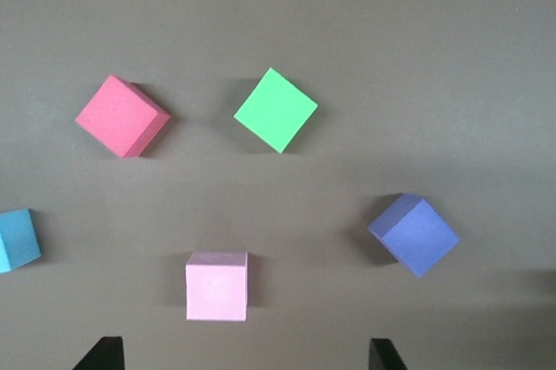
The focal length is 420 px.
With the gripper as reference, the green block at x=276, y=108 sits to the right.
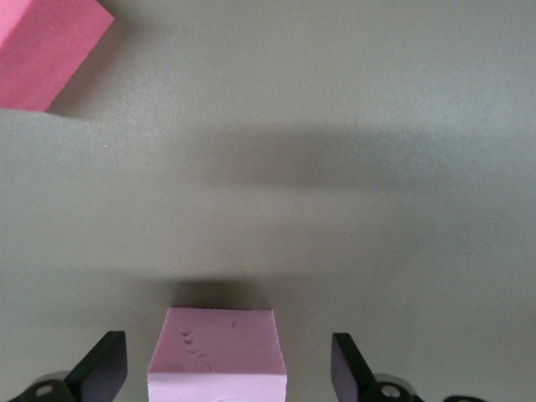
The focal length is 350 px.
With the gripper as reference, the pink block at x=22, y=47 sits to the left.
